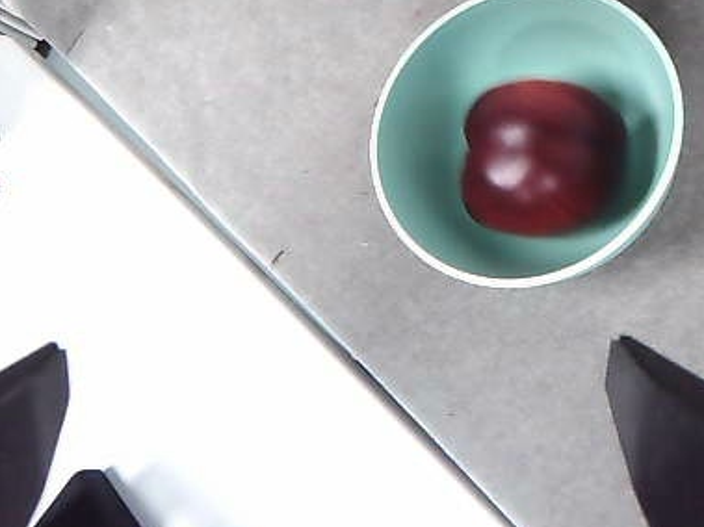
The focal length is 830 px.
> If one arm comes in from the left edge of the photo and another from the right, which arm is nearer to the bowl seen at (547, 23), right or left? Return JSON.
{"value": "right"}
> If the wrist turned the camera toward the plum, would it be turning right or left? Return JSON.
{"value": "right"}
